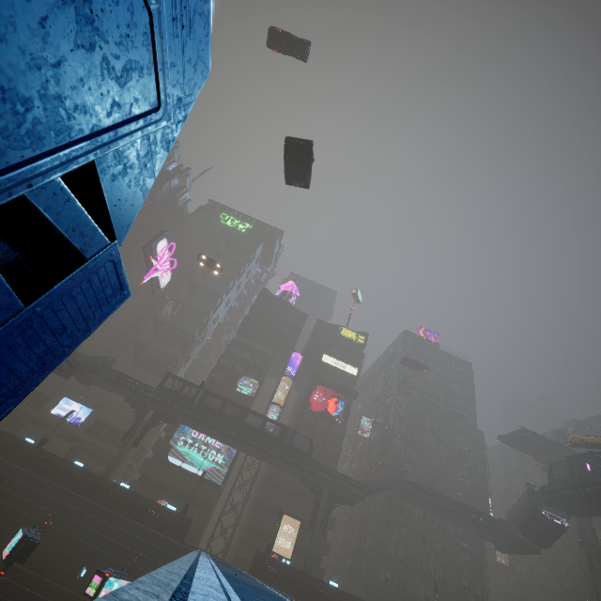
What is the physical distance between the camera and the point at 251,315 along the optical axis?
64.8 meters

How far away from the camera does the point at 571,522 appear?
65.0 m

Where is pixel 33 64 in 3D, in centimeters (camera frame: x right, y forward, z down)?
(-71, 80, -63)

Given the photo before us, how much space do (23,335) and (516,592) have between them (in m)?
107

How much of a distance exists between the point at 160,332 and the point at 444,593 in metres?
62.9

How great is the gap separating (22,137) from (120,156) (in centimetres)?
40

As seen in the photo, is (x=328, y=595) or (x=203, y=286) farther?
(x=203, y=286)

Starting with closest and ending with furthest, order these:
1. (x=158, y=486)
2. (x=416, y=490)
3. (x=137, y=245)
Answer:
(x=416, y=490) → (x=158, y=486) → (x=137, y=245)

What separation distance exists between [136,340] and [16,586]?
37.1 m

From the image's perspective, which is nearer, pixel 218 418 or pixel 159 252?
pixel 218 418

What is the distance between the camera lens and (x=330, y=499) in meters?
39.5

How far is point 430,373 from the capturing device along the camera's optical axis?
66125 millimetres

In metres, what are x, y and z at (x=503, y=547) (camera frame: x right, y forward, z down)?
(28.27, 41.78, 34.27)

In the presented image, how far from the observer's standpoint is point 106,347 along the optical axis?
56.0 m

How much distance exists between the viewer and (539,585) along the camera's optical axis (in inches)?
2586

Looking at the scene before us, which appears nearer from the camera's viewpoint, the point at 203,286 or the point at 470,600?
the point at 470,600

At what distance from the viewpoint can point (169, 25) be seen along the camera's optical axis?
1183mm

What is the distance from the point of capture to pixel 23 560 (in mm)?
18828

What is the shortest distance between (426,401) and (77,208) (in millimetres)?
66923

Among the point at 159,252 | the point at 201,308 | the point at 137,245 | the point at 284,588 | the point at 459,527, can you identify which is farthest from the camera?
the point at 137,245

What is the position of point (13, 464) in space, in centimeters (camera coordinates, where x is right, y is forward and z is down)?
(-2980, 3122, 1702)

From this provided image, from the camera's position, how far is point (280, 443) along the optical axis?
39.3 meters

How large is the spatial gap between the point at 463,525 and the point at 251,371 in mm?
39679
